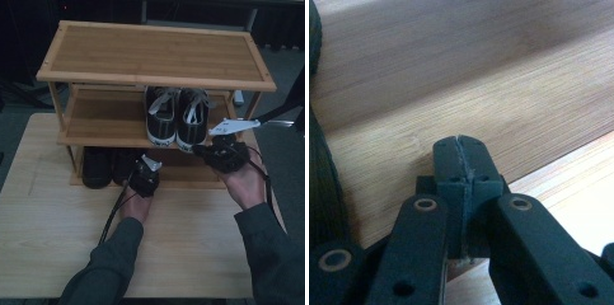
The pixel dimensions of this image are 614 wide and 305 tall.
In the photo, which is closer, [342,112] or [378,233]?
[378,233]

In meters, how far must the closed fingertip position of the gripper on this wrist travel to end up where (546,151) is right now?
0.043

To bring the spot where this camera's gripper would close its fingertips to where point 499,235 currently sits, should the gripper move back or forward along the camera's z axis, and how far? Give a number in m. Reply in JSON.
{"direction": "back", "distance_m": 0.042}

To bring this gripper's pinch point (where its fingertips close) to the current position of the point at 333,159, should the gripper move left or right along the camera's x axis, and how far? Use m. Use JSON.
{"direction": "left", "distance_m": 0.053}

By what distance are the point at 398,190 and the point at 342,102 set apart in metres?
0.057

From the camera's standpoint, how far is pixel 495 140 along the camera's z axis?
129 mm

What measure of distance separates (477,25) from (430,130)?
0.282 feet

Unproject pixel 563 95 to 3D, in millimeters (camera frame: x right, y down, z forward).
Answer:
(52, -29, 147)

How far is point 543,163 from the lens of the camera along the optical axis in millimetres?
124

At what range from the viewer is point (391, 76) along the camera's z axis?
0.145 metres

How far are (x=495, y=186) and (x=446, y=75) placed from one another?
8.8 cm

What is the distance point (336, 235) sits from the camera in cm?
7.8

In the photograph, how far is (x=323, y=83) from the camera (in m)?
0.139

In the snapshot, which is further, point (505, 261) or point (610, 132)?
point (610, 132)

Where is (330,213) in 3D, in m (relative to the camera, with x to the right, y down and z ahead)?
(-0.039, 0.018, 0.078)

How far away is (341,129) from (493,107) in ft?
0.245

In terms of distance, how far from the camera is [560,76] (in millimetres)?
155

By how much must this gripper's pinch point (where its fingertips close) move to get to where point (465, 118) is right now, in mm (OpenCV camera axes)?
(5, -24, 20)

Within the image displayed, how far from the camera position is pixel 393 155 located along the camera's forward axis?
0.393 ft

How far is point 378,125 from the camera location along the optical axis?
12.8 centimetres

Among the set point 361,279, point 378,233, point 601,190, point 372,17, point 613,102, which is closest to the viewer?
point 361,279

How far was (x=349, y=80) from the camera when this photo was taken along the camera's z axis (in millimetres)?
141

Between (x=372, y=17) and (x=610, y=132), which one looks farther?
(x=372, y=17)

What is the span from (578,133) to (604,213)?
37 millimetres

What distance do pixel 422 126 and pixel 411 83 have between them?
2.9cm

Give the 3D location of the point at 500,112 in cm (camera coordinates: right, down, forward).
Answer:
(1.8, -2.0, 13.8)

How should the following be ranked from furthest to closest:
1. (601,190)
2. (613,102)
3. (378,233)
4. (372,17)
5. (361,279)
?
(372,17) > (613,102) > (601,190) > (378,233) > (361,279)
